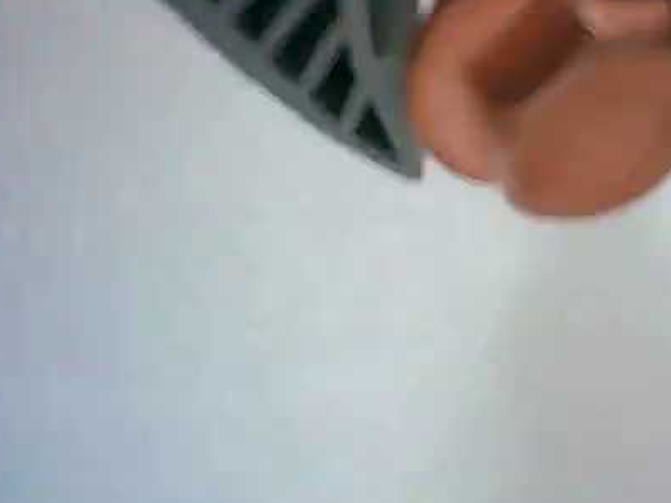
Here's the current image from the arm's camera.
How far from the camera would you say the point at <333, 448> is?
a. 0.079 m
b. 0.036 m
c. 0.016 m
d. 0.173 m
d
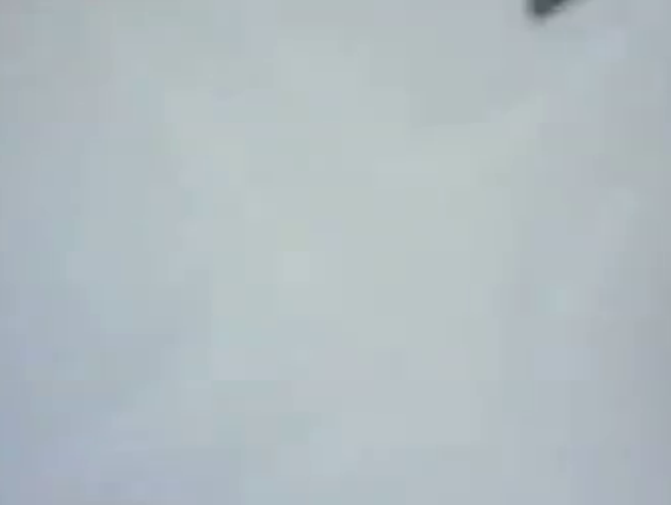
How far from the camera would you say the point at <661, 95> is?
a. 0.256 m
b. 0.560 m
a
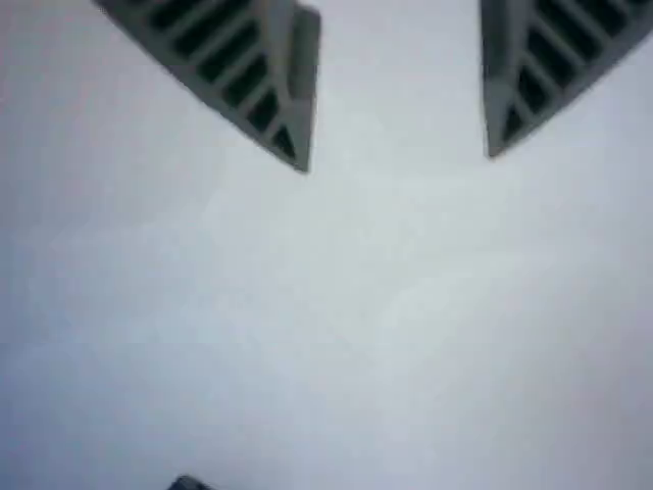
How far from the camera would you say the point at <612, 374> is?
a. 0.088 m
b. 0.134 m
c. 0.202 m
c
